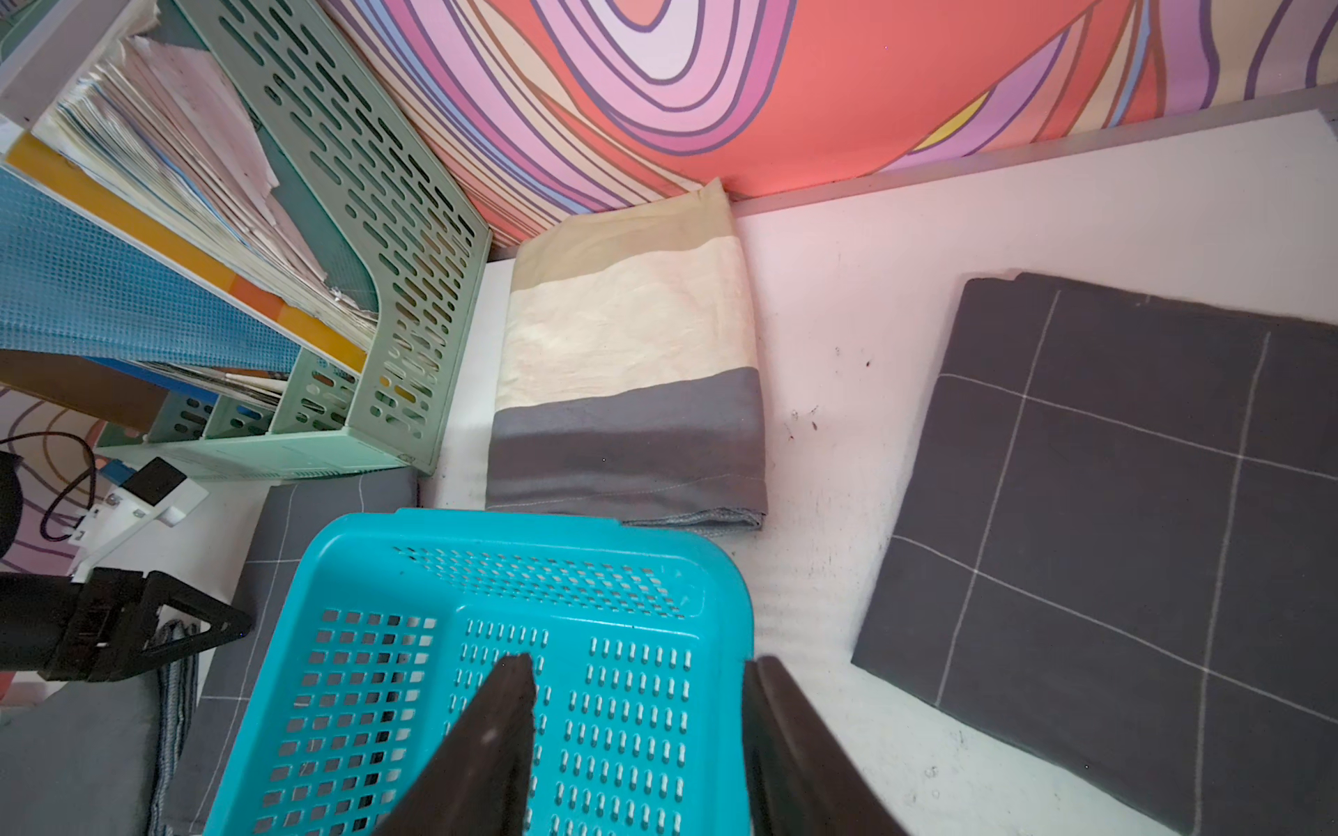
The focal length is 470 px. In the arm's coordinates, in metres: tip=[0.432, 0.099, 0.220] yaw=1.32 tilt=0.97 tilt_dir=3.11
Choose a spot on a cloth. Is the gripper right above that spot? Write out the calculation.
Cloth: pixel (629, 387)
Where the gripper would land: (758, 678)
Error right in the picture: about -0.079 m
Error up in the picture: about 0.186 m
Picture right, in the arm's axes = (cos(yaw), sin(yaw)) = (cos(1.32), sin(1.32)) = (0.248, 0.969)
Picture up, in the arm's axes = (-sin(yaw), cos(yaw)) = (-0.969, 0.248)
Move = error right * picture right + error up * picture up = -0.079 * (0.248, 0.969) + 0.186 * (-0.969, 0.248) = (-0.200, -0.030) m
Goal = tip + move = (0.432, 0.099) + (-0.200, -0.030) = (0.232, 0.069) m
Length of the move = sqrt((-0.200)^2 + (-0.030)^2) = 0.202 m
Lined up (within 0.02 m)? 0.202 >= 0.02, so no
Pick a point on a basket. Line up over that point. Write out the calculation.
Basket: pixel (425, 593)
Where the gripper would land: (758, 678)
Error right in the picture: about -0.219 m
Error up in the picture: about 0.047 m
Picture right, in the arm's axes = (cos(yaw), sin(yaw)) = (cos(1.32), sin(1.32)) = (0.248, 0.969)
Picture up, in the arm's axes = (-sin(yaw), cos(yaw)) = (-0.969, 0.248)
Move = error right * picture right + error up * picture up = -0.219 * (0.248, 0.969) + 0.047 * (-0.969, 0.248) = (-0.100, -0.201) m
Goal = tip + move = (0.432, 0.099) + (-0.100, -0.201) = (0.332, -0.102) m
Length of the move = sqrt((-0.100)^2 + (-0.201)^2) = 0.225 m
Lined up before the move (within 0.02 m)? 0.225 >= 0.02, so no
